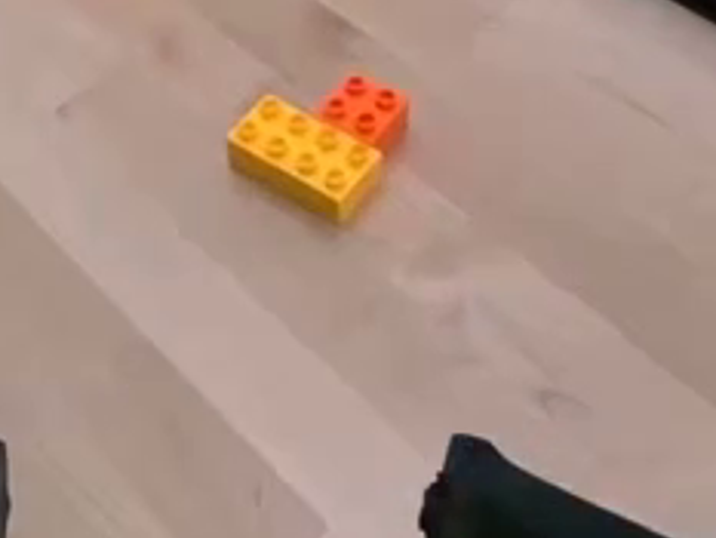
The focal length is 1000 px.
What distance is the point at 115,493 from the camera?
15.09 inches

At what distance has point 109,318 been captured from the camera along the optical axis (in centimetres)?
42.6

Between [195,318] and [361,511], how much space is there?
109 mm

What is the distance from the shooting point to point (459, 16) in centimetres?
52.0

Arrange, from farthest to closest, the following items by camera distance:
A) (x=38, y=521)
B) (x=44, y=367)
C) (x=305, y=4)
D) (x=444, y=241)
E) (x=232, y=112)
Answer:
1. (x=305, y=4)
2. (x=232, y=112)
3. (x=444, y=241)
4. (x=44, y=367)
5. (x=38, y=521)

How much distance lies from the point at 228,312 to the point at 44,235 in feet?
0.32

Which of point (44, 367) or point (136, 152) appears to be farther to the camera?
point (136, 152)

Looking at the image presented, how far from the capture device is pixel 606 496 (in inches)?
15.34

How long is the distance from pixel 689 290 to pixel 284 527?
0.19 m

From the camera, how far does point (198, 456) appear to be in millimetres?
393

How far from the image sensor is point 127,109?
48.9cm

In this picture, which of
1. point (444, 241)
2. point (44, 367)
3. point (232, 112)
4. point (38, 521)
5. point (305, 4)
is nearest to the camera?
point (38, 521)

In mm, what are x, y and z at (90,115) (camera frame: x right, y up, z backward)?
(-134, 77, -488)

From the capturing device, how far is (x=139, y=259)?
442 millimetres

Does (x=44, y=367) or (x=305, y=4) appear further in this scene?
(x=305, y=4)

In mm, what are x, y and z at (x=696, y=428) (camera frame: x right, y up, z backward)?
(121, -60, -405)

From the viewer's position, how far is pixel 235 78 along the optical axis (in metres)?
0.50

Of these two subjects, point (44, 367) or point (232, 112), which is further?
point (232, 112)

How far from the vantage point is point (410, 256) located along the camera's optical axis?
445 mm

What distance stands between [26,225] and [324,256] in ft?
0.46

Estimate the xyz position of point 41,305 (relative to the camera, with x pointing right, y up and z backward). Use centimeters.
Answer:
(-14.1, -1.6, -42.8)

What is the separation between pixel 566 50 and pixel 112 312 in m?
0.25
